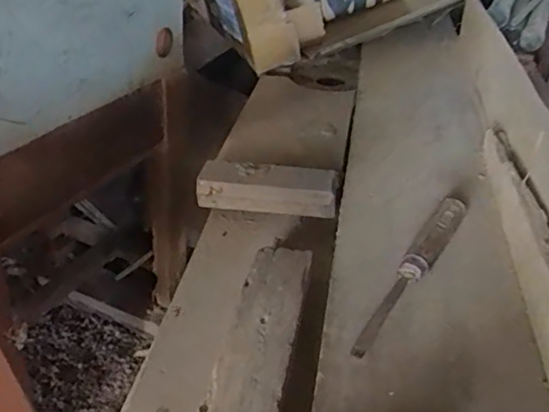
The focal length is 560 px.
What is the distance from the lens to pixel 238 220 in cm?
70.9

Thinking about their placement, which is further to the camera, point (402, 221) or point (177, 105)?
point (177, 105)

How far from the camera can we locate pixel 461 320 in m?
0.448

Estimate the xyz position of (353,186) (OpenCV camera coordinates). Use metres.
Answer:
(0.088, -0.022, 0.620)

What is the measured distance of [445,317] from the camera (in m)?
0.450

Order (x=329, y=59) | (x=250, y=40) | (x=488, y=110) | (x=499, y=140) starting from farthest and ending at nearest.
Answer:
(x=329, y=59)
(x=250, y=40)
(x=488, y=110)
(x=499, y=140)

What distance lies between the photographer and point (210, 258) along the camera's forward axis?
63.1 cm

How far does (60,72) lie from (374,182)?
48.0 centimetres

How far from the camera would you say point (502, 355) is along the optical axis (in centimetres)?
41.5

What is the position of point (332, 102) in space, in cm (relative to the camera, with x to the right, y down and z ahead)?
(9.4, -17.0, 91.3)

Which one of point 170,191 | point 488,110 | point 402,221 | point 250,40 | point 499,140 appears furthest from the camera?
point 170,191

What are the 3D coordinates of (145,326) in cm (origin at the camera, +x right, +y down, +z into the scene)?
(-31.7, 29.7, 136.5)

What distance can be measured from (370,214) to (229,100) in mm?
1148

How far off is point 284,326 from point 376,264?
100 mm

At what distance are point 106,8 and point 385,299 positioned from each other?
65.0 centimetres

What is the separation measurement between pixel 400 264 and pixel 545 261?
11.3 centimetres

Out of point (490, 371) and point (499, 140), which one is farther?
point (499, 140)

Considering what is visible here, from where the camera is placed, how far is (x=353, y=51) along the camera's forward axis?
109.7cm

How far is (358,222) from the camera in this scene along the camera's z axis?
56.3 centimetres

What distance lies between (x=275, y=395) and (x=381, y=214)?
22.3cm

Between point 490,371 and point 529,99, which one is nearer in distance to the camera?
point 490,371

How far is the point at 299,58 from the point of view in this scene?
3.448 ft

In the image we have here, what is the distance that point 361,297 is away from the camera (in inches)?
18.16
